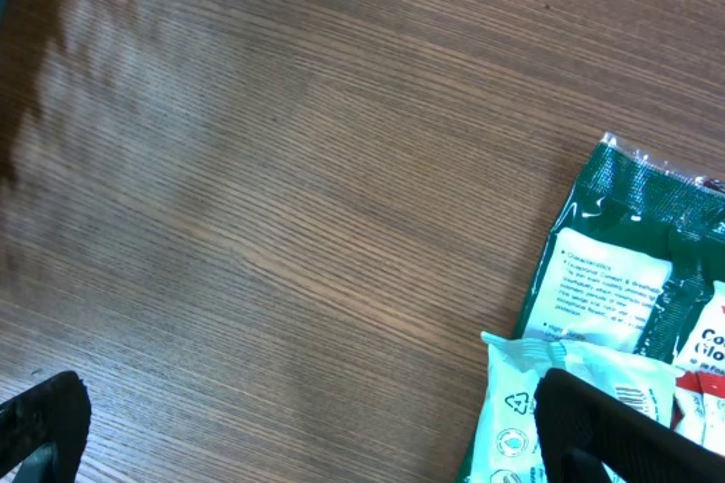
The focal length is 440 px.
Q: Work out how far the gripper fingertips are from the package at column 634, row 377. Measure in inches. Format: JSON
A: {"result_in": 6.5}
